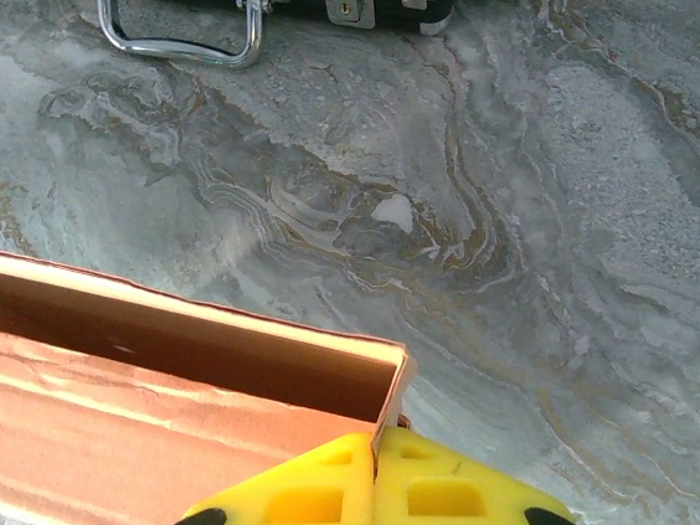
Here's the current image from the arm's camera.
<question>Estimate the camera's range to the box at column 157, row 396.
(A) 114 mm
(B) 61 mm
(C) 213 mm</question>
<answer>A</answer>
<question>Estimate the camera's range to the point at column 610, row 183.
(A) 338 mm
(B) 230 mm</question>
<answer>B</answer>
<question>Estimate the camera's range to the point at column 207, row 37.
(A) 299 mm
(B) 423 mm</question>
<answer>A</answer>
<question>Estimate the camera's range to the point at column 451, row 256.
(A) 228 mm
(B) 359 mm</question>
<answer>A</answer>
<question>Estimate the camera's range to the point at column 427, row 217.
(A) 237 mm
(B) 449 mm</question>
<answer>A</answer>
